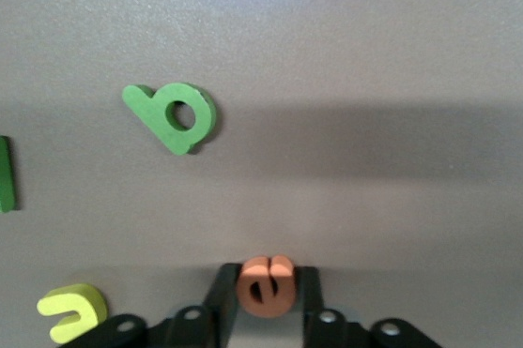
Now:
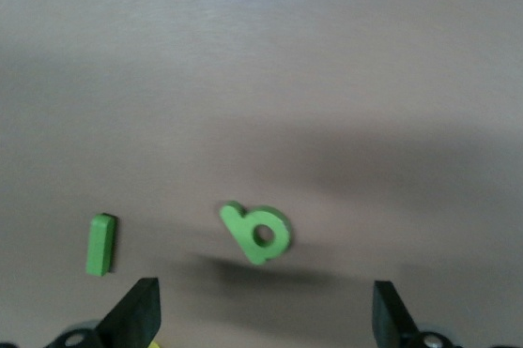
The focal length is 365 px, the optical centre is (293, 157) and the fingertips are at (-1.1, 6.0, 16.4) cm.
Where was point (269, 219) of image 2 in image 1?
[184, 93]
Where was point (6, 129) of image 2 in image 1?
out of view
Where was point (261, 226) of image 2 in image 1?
[176, 104]
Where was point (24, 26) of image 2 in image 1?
out of view
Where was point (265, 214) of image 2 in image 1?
[178, 87]
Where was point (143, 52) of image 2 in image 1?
out of view
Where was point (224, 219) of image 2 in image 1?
[129, 103]
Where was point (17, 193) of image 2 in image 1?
out of view
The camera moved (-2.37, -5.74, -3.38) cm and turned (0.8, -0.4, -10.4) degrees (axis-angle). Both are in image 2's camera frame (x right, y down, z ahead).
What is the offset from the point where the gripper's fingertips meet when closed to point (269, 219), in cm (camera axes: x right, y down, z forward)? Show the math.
Match in image 1: (184, 93)
Lens distortion: small
Corrected for the turn = (184, 93) rotated by (-0.8, 0.4, 10.4) degrees = (200, 80)
Disparity in y = 80 − 219 = -139 px
Pixels from centre = 80 − 157 = -77 px
Depth = (focal length × move down − pixels from centre × move ahead) / disparity = (365 × (-5.74) − (-77) × (-3.38)) / (-139) = (-2095.1 − 260.26) / (-139) = -2355.36 / (-139) = 16.9 cm
Right of the camera = (x − centre x) × depth / focal length = (269 − 293) × 16.9 / 365 = -1.1 cm
Down from the camera = (y − centre y) × depth / focal length = (219 − 157) × 16.9 / 365 = 2.9 cm
From the fingertips = (right, down, depth) − fingertips = (-1.1, 2.9, 16.9) − (-1.1, 6.0, 16.4) = (0.0, -3.1, 0.5) cm
Between the fingers? no
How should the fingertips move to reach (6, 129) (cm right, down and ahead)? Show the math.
Match in image 1: out of view, so can't triangulate
Depth by eye ≈ 17.6 cm
Right of the camera ≈ -14.1 cm
Down from the camera ≈ -1.3 cm
From the fingertips = (right, down, depth) − fingertips = (-14.1, -1.3, 17.6) − (-1.1, 6.0, 16.4) = (-13.0, -7.3, 1.2) cm
Between the fingers? no
